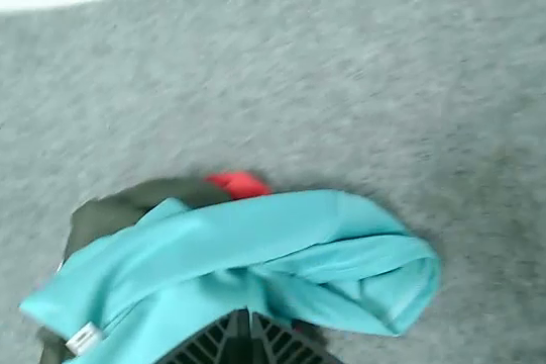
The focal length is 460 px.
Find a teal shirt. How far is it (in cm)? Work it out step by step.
Pixel: (323, 258)
Opposite edges: (63, 338), (404, 227)
Span in pixels = √((404 - 63)² + (338 - 227)²) = 359 px
Actual span ≈ 20.7 cm
Depth = focal length × actual span / span in pixels = 460 × 20.7 / 359 = 26.5 cm
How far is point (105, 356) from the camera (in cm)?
22.7
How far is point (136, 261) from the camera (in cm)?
24.8
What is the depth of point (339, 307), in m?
0.28
